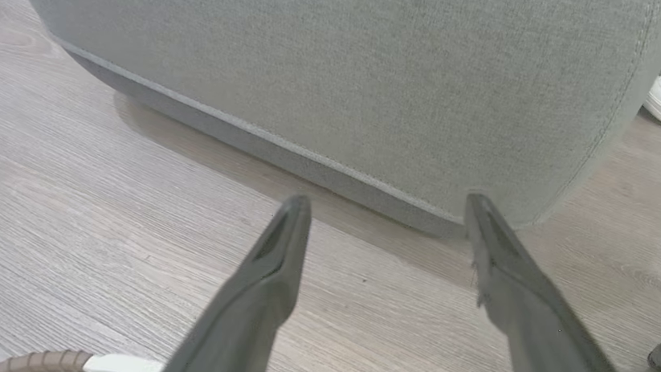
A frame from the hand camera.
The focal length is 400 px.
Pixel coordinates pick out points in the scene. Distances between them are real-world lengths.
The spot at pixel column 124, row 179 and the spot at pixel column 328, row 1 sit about 33.9 centimeters from each other.
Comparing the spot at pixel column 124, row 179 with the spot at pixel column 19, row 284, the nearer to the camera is the spot at pixel column 19, row 284.
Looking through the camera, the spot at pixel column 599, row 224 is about 46.1 centimeters away.
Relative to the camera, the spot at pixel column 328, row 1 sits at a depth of 23.5 centimeters.
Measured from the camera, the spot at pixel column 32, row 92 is 54.6 centimeters away.
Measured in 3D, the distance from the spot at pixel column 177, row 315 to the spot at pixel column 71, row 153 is 24.2 centimeters.
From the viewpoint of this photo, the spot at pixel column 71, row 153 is 49.0 centimeters away.
